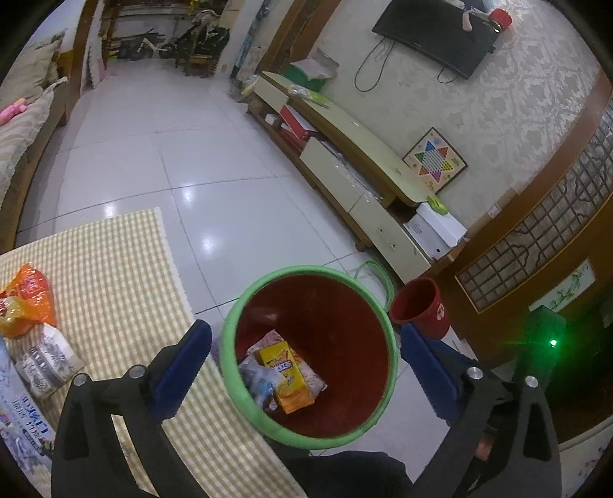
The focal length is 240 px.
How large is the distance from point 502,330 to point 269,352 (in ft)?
4.341

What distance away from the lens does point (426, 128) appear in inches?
42.32

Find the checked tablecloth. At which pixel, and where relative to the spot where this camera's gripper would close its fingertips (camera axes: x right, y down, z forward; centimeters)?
(115,287), offset (-23.1, 0.1, 8.4)

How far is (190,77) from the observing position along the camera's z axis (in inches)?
73.21

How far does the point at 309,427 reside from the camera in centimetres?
30.4

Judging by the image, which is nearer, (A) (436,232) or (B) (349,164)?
(A) (436,232)

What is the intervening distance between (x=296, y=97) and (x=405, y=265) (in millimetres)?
1165

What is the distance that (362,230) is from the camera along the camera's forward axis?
1.161 meters

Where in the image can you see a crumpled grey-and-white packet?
(46, 360)

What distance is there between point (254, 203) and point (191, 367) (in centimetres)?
105.3

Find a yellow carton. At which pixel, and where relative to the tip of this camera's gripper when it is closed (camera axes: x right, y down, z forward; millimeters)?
(286, 370), offset (-37, 168, 261)

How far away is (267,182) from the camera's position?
3.974 feet

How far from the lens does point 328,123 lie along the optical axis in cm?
110.8

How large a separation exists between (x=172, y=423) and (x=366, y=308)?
1.006 ft

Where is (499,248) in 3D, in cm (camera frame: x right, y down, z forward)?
(99.4, -4.9, 91.3)

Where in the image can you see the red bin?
(310, 437)

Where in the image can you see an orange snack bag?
(30, 300)

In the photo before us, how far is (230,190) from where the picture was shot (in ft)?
3.482

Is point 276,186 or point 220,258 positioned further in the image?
point 276,186

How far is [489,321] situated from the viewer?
1.007 m

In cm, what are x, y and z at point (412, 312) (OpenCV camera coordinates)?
(48.5, 24.8, 98.5)

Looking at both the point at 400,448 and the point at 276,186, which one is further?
the point at 276,186
